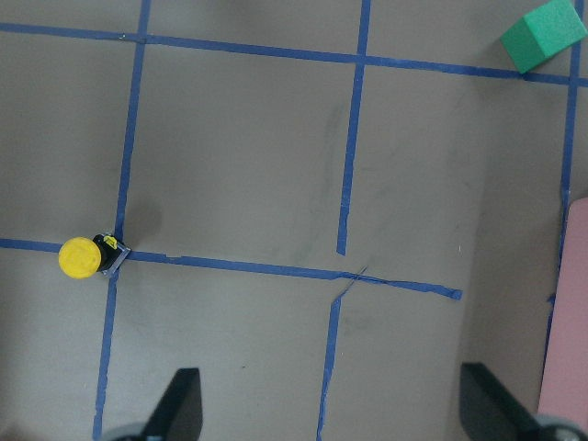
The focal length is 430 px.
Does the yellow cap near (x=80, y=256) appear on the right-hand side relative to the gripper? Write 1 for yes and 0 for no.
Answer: 0
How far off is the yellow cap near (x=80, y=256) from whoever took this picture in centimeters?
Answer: 40.2
